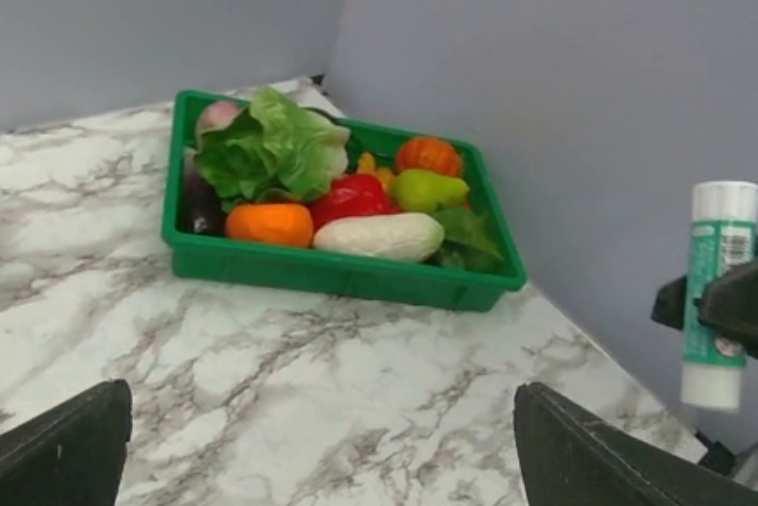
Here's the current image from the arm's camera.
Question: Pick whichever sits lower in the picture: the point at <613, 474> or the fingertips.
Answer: The point at <613, 474> is lower in the picture.

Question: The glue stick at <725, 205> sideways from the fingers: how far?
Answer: 128 mm to the right, roughly.

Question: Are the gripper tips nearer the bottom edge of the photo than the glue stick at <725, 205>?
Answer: Yes.

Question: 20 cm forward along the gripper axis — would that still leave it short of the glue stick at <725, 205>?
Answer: No.

